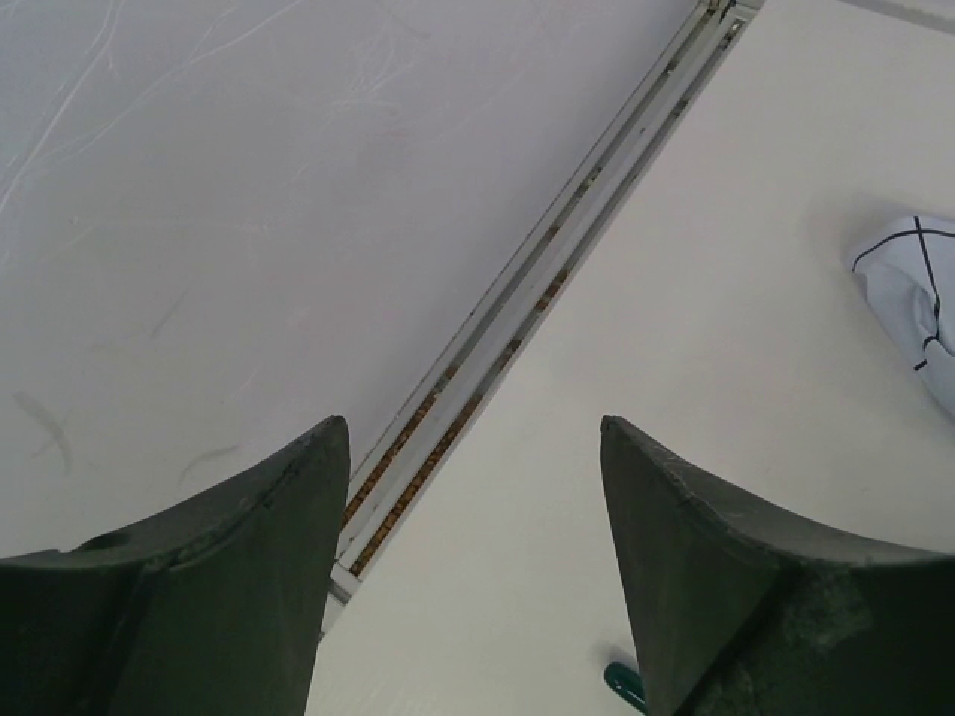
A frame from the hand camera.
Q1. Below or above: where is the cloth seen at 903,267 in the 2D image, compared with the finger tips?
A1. above

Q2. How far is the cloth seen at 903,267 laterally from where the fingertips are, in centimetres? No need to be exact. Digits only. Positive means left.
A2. -27

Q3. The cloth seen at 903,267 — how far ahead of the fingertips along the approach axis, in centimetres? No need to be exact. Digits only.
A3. 19

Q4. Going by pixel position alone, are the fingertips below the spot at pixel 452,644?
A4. no

